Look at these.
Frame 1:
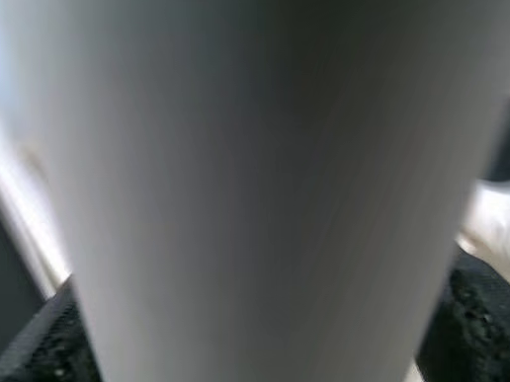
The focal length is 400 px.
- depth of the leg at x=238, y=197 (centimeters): 5.2
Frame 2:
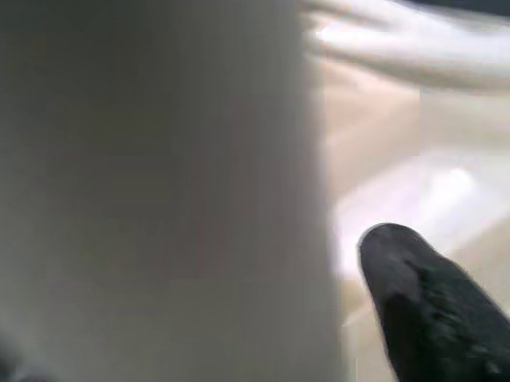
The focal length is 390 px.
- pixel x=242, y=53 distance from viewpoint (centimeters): 6.8
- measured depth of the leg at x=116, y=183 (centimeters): 7.7
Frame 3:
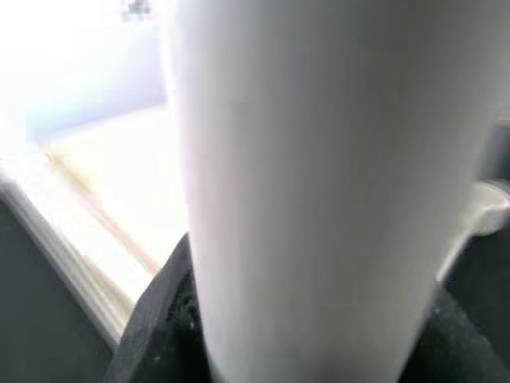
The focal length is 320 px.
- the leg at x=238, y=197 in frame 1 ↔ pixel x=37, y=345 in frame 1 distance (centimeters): 4.0
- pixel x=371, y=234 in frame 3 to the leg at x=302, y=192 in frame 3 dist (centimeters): 1.4
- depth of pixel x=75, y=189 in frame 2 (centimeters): 7.8
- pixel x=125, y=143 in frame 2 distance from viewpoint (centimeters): 7.7
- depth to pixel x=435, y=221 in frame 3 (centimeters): 5.9
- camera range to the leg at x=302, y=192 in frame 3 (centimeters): 5.5
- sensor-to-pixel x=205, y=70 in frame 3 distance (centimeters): 5.4
